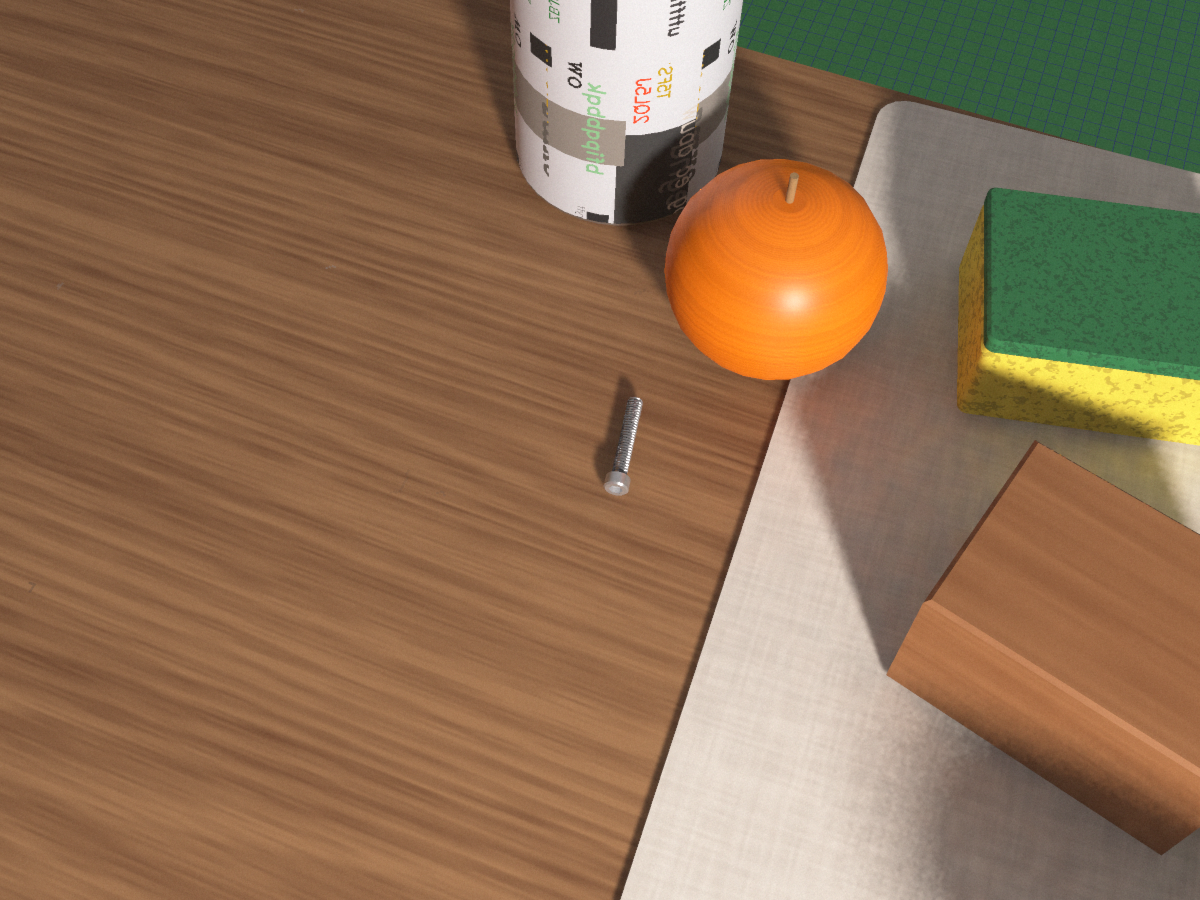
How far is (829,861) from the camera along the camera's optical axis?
35.6 cm

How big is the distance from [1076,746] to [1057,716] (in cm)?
1.2

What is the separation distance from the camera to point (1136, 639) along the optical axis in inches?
13.29

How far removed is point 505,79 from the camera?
51.1 cm

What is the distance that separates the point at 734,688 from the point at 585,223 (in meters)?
0.18

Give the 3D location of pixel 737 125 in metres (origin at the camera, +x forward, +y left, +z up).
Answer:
(0.501, -0.051, 0.120)

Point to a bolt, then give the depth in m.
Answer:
(624, 450), 0.418 m

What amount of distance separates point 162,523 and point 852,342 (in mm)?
215

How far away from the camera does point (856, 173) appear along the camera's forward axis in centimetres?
49.0

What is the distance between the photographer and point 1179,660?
335 millimetres

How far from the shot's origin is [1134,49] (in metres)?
1.88

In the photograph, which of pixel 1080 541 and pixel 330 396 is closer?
pixel 1080 541

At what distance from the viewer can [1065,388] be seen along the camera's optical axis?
1.351 feet

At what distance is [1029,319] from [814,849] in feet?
0.55

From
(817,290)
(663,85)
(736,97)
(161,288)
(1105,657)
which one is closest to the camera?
(1105,657)

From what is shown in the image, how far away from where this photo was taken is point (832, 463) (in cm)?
42.2

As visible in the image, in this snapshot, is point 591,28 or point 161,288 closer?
point 591,28

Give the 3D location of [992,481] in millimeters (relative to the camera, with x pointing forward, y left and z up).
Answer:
(419, -122, -10)
